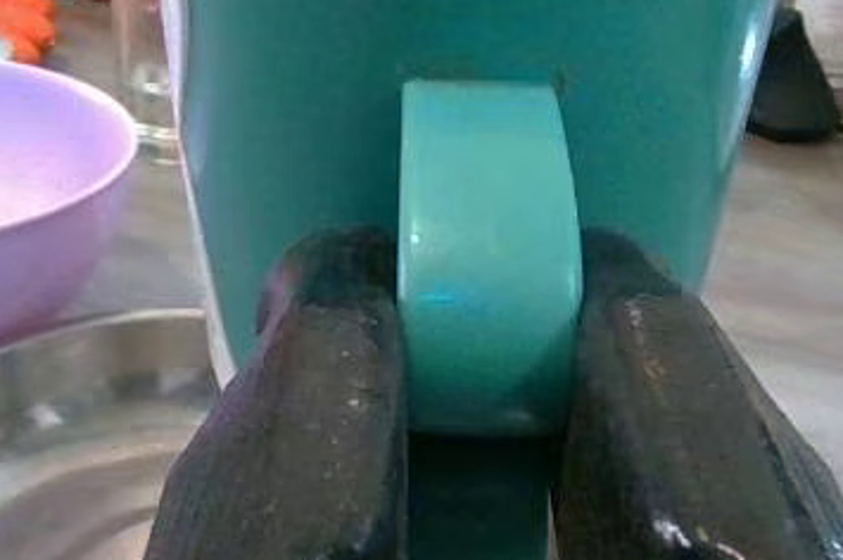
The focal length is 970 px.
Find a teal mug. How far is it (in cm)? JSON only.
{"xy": [473, 39], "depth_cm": 8.8}
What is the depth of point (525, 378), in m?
0.074
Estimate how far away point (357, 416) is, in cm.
6.4
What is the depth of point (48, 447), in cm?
23.9
